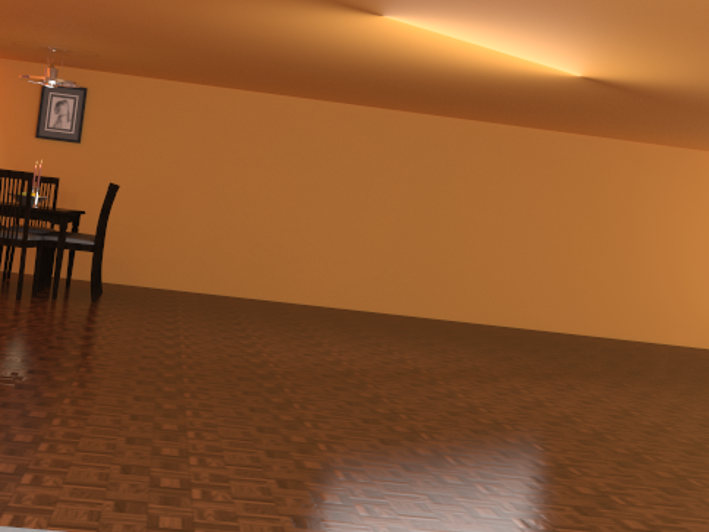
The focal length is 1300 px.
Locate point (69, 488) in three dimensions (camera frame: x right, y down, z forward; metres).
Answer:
(-0.69, 0.54, 3.21)

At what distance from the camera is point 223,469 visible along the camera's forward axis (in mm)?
3666

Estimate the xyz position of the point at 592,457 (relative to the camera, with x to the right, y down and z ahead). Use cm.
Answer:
(84, 67, 466)

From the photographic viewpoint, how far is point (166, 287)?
423 inches

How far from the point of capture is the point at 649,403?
6.60 metres

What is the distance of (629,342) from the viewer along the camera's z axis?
11.1m

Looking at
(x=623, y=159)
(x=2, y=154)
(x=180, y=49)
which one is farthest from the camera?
(x=623, y=159)

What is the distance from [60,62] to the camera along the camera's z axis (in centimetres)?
1019

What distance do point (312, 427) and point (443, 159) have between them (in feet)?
21.8

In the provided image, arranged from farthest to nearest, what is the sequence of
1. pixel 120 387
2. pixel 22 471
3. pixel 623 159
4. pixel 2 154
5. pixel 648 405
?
1. pixel 623 159
2. pixel 2 154
3. pixel 648 405
4. pixel 120 387
5. pixel 22 471

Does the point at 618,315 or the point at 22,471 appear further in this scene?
the point at 618,315

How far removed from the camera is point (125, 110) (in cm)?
1062

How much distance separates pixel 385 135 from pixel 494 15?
5.23 m

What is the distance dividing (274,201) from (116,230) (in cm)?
132

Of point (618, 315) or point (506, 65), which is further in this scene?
point (618, 315)

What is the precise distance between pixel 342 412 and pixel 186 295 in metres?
5.48

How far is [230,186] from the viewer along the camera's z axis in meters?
10.8

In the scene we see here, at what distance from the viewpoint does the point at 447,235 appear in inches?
435

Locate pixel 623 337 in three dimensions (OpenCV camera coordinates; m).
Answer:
(2.32, 0.61, 11.32)

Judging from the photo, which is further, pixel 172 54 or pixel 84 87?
pixel 84 87

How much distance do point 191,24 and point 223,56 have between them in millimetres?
1356

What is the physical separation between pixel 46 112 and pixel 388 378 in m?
5.29

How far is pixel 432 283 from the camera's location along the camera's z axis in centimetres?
1106
